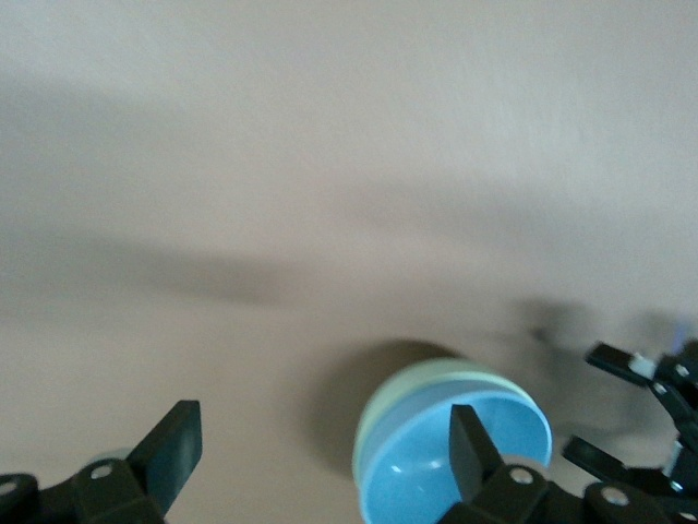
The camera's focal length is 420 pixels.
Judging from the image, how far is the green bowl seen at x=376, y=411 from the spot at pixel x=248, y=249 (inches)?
5.2

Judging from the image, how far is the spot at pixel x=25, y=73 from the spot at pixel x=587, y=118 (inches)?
13.0

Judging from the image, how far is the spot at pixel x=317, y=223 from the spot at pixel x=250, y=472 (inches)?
8.3

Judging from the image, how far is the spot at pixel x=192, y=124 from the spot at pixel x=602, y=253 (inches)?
11.4

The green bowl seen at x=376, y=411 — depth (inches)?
10.6

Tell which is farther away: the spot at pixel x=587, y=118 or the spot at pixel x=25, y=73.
spot at pixel x=587, y=118

